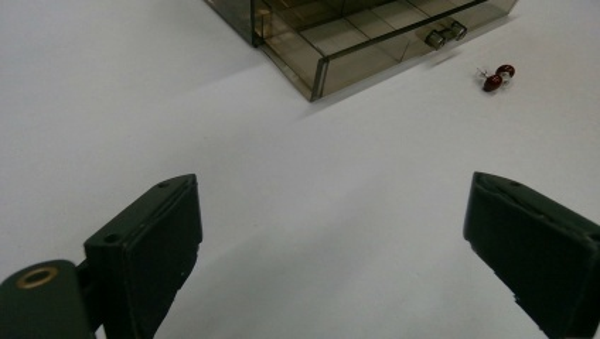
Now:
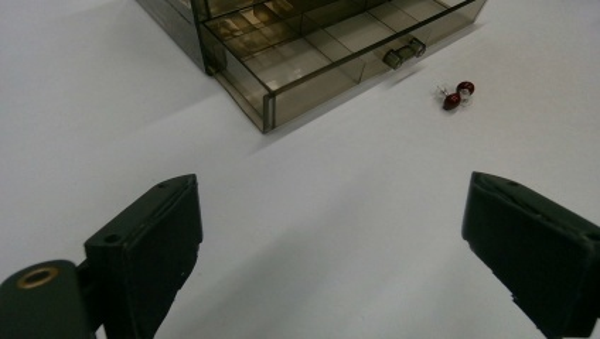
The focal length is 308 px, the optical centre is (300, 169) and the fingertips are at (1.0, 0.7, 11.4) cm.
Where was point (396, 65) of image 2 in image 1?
[439, 45]
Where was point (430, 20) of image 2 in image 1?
[468, 6]
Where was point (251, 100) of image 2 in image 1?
[297, 71]
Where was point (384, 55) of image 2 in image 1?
[426, 35]
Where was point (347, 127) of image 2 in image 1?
[390, 102]
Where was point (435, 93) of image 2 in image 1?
[474, 75]
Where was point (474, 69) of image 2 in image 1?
[512, 57]
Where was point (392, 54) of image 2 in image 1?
[435, 34]
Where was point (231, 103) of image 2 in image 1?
[277, 73]
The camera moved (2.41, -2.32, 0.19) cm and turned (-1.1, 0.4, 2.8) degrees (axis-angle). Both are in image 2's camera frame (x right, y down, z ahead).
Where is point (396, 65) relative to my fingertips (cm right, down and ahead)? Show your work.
In image 1: (439, 45)
Lens distortion: small
Corrected for the turn = (439, 45) rotated by (1.1, -0.4, -2.8) degrees = (431, 32)
Disparity in x = 431 - 396 = 35 px
Pixels from centre = 431 - 300 = 131 px
Depth = (focal length × move right - pixels from centre × move ahead) / disparity = (308 × 2.41 - 131 × 0.19) / 35 = (742.28 - 24.89) / 35 = 717.39 / 35 = 20.5 cm
Right of the camera = (x - centre x) × depth / focal length = (396 - 300) × 20.5 / 308 = 6.4 cm
Down from the camera = (y - centre y) × depth / focal length = (65 - 169) × 20.5 / 308 = -6.9 cm
From the fingertips = (right, down, depth) - fingertips = (6.4, -6.9, 20.5) - (1.0, 0.7, 11.4) = (5.4, -7.6, 9.1) cm
Is that point where the fingertips would close? no
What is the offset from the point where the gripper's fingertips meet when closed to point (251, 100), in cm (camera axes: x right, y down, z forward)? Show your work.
In image 1: (297, 71)
Lens distortion: small
Corrected for the turn = (297, 71) rotated by (1.1, -0.4, -2.8) degrees = (290, 65)
Disparity in x = 290 - 251 = 39 px
Pixels from centre = 290 - 300 = -10 px
Depth = (focal length × move right - pixels from centre × move ahead) / disparity = (308 × 2.41 - (-10) × 0.19) / 39 = (742.28 - (-1.9)) / 39 = 744.18 / 39 = 19.1 cm
Right of the camera = (x - centre x) × depth / focal length = (251 - 300) × 19.1 / 308 = -3.0 cm
Down from the camera = (y - centre y) × depth / focal length = (100 - 169) × 19.1 / 308 = -4.3 cm
From the fingertips = (right, down, depth) - fingertips = (-3.0, -4.3, 19.1) - (1.0, 0.7, 11.4) = (-4.0, -5.0, 7.7) cm
Is that point where the fingertips would close? no
